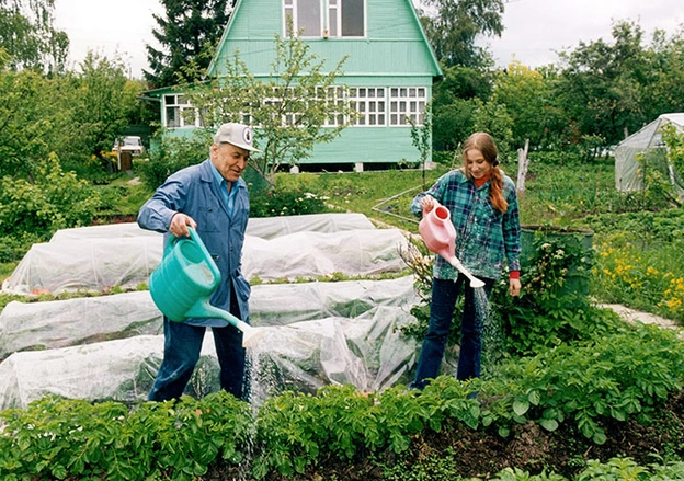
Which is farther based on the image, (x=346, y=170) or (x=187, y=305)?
(x=346, y=170)

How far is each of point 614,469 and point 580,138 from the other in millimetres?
19847

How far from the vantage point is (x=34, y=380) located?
3.69 meters

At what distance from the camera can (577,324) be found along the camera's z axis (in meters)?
4.04

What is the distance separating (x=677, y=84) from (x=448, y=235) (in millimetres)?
20896

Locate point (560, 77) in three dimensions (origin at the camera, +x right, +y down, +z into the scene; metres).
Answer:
(6.82, -5.09, 21.74)

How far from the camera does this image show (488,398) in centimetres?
332

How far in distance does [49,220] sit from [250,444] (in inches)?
291

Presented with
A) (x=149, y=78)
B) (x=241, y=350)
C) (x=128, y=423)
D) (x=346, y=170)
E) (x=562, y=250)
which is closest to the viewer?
(x=128, y=423)

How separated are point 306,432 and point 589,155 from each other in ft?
64.3

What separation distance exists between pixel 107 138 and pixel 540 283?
16371 millimetres

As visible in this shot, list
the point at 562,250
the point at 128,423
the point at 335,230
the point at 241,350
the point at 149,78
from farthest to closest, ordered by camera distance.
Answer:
the point at 149,78
the point at 335,230
the point at 562,250
the point at 241,350
the point at 128,423

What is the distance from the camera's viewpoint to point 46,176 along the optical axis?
9961 mm

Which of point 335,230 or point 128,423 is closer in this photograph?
point 128,423

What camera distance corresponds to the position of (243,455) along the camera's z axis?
2788mm

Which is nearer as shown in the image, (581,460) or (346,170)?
(581,460)

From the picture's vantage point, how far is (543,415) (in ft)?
10.1

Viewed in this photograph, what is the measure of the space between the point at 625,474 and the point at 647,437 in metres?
0.90

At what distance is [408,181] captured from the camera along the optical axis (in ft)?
50.8

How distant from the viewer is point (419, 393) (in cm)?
318

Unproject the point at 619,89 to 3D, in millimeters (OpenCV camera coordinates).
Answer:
(7871, -4286, 19789)

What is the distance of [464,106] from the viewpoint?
21.9 m

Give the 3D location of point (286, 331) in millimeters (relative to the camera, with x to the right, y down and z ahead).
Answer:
(-341, 560, 4255)
